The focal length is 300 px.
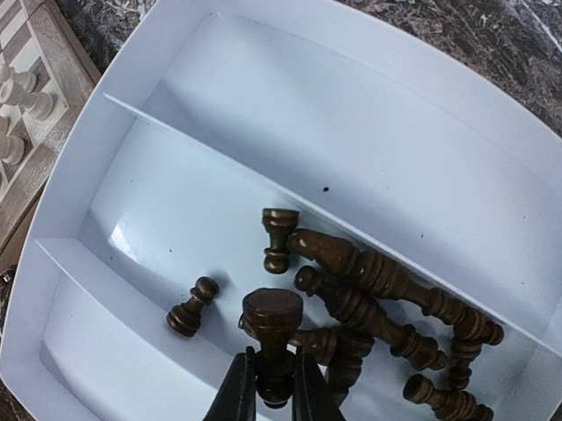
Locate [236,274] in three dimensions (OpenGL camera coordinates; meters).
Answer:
(-0.020, -0.029, -0.136)

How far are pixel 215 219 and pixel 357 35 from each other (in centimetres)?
10.7

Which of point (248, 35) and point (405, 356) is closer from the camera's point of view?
point (405, 356)

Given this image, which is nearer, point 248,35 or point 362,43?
point 362,43

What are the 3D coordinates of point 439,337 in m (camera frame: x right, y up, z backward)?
(0.076, -0.060, -0.123)

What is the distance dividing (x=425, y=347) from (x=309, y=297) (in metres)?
0.057

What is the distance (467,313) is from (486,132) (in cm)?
8.7

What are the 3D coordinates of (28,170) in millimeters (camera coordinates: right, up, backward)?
(-142, 23, -130)

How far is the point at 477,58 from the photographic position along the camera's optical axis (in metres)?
0.133

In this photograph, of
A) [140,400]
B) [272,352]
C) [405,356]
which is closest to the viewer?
[272,352]

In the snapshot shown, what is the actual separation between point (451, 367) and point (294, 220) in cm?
10.7

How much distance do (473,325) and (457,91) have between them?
0.103m

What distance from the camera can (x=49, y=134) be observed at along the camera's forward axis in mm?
130

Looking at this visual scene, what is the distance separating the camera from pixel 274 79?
0.141 meters

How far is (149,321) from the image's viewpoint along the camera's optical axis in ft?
0.402

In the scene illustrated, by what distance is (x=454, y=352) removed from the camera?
0.113 meters

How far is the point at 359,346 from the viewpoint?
0.375 ft

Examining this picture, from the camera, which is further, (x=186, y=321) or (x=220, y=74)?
(x=220, y=74)

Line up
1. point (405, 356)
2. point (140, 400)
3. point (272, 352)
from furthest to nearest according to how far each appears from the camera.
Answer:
1. point (140, 400)
2. point (405, 356)
3. point (272, 352)

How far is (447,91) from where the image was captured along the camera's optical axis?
117 millimetres

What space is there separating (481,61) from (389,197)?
0.102 metres

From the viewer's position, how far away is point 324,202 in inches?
5.30

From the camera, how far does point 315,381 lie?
73 mm
